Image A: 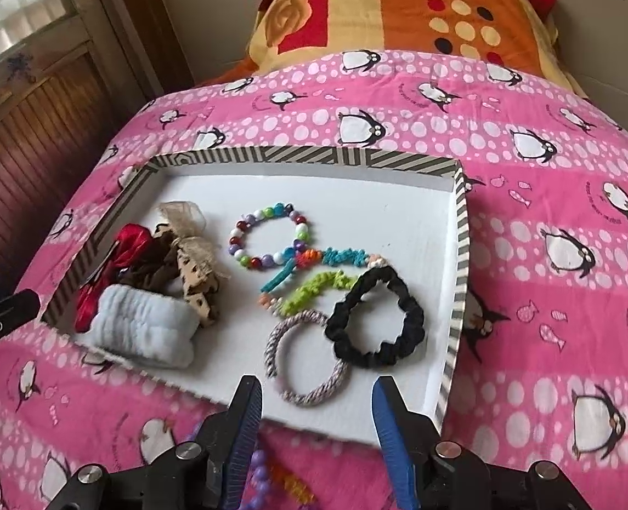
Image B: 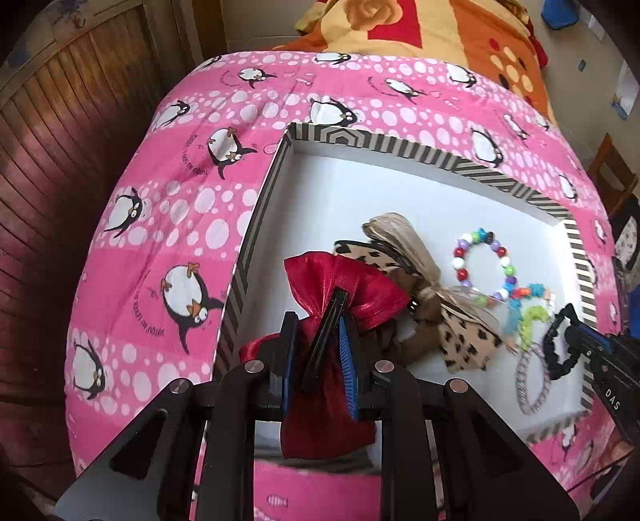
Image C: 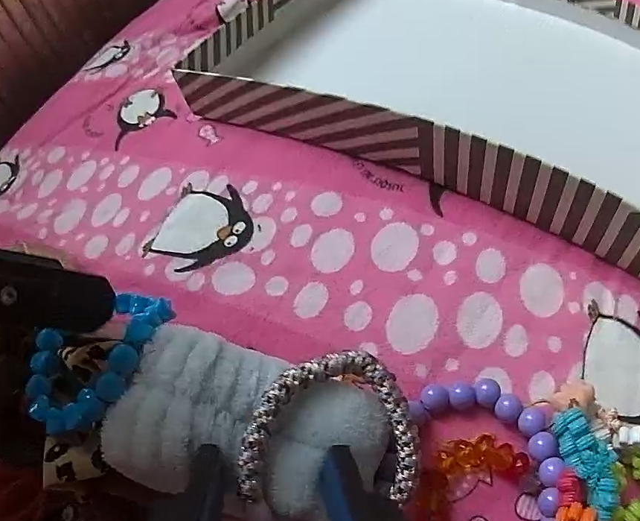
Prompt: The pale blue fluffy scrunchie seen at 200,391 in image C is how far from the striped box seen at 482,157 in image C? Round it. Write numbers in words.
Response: Five inches

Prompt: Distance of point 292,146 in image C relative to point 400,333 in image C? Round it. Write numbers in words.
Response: Five inches

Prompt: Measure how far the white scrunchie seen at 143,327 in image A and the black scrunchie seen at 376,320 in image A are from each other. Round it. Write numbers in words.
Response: Six inches

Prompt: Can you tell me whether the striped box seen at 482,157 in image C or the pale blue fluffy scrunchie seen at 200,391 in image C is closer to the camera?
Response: The pale blue fluffy scrunchie

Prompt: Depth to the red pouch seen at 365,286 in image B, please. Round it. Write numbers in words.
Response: Five inches

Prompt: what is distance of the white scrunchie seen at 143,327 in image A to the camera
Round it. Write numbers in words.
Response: Eight inches

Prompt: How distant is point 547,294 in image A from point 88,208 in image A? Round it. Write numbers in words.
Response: Twenty inches

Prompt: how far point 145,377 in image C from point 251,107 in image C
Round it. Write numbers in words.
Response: Six inches

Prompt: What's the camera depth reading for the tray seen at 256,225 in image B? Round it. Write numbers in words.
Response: Six inches

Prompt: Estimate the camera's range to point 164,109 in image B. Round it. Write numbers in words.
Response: Nine inches

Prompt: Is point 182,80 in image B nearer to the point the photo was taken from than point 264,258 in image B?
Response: No

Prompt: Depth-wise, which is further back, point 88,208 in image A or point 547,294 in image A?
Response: Point 88,208 in image A

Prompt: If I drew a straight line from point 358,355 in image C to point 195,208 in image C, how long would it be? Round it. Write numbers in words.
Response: Five inches

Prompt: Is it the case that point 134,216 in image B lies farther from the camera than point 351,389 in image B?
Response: Yes

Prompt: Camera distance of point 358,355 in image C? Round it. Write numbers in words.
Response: Five inches

